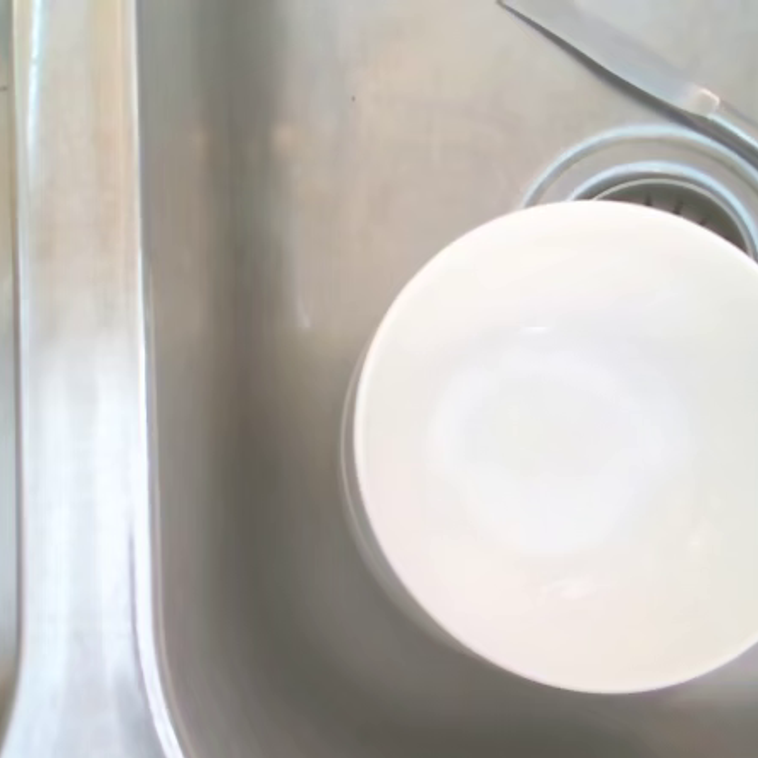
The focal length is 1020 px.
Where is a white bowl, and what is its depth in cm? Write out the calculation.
Pixel: (591, 443)
Opposite edges: (597, 201), (597, 692)
Apparent size = 692 - 201 = 491 px
True size: about 14.9 cm
Distance = focal length * true size / apparent size = 1020 * 14.9 / 491 = 31.0 cm
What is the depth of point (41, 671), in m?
0.218
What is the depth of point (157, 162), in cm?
25.3
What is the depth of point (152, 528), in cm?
22.3
